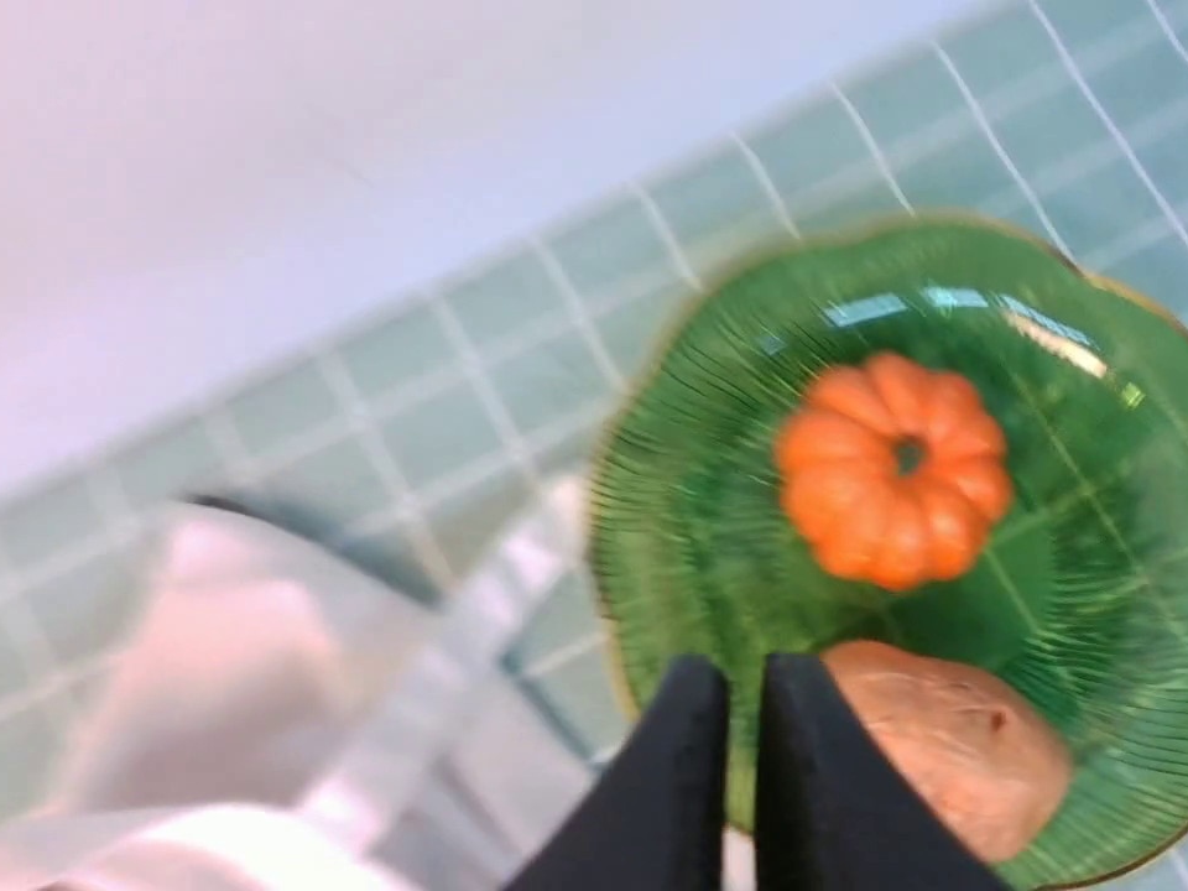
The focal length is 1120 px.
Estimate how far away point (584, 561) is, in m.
0.429
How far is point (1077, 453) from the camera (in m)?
0.451
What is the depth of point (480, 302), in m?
0.461
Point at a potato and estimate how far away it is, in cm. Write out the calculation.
Pixel: (955, 744)
Opposite edges: (876, 641), (1042, 825)
Apparent size = sqrt((1042 - 876)^2 + (825 - 641)^2) = 248 px
True size: about 7.9 cm
Depth = focal length * true size / apparent size = 1120 * 7.9 / 248 = 35.7 cm
